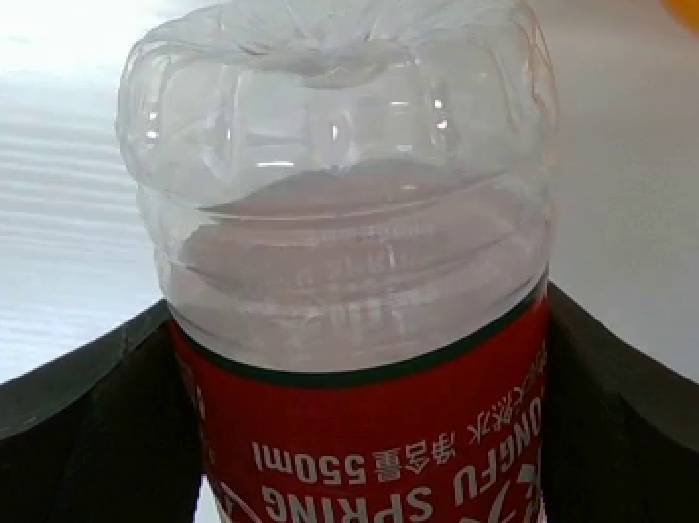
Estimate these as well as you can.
The estimated depth of the red label @ (349, 453) from the camera is 98 millimetres.
The point at (575, 138) and the point at (138, 437) differ in depth, and the closer of them is the point at (138, 437).
The z-distance from the camera to the point at (34, 69) is 208 millimetres.
The vector from the point at (176, 447) to the red label @ (349, 453) has a length of 26 millimetres.
